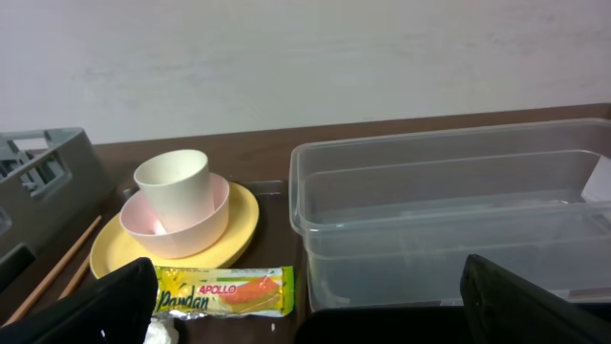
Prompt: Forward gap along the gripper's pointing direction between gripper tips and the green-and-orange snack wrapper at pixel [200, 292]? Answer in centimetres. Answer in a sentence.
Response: Along where the gripper points, the separation between its tips and the green-and-orange snack wrapper at pixel [200, 292] is 12.8 cm.

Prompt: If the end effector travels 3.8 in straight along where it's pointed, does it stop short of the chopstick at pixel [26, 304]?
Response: yes

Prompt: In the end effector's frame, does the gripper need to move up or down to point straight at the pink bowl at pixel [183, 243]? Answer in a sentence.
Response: To aim directly at the pink bowl at pixel [183, 243], the end effector must shift, in its own frame, down.

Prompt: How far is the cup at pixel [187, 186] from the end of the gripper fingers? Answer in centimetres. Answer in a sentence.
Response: The cup at pixel [187, 186] is located 23.5 cm from the end effector's fingertips.

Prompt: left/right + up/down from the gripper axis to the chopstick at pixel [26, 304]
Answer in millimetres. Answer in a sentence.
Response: To center the chopstick at pixel [26, 304] on the tool axis, the gripper moves 268 mm to the left and 169 mm down.

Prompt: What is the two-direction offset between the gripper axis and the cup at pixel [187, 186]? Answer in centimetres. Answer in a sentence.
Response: To center the cup at pixel [187, 186] on the tool axis, the gripper moves 11.3 cm to the left and 6.8 cm down.

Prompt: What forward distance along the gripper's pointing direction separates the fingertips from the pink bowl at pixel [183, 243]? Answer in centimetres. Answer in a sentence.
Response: Measured along the approach axis, the fingertips are short of the pink bowl at pixel [183, 243] by 18.2 cm.

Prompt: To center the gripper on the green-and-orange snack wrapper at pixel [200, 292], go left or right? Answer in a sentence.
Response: Compared with the jaws, the green-and-orange snack wrapper at pixel [200, 292] is off to the left.

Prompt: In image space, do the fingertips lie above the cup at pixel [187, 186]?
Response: No.

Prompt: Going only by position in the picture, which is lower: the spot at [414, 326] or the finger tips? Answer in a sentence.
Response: The spot at [414, 326] is lower in the picture.

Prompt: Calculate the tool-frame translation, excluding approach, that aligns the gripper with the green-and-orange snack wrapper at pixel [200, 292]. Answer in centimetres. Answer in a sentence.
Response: In gripper coordinates, pointing the fingers straight at the green-and-orange snack wrapper at pixel [200, 292] calls for a shift of 9.0 cm to the left and 13.8 cm down.

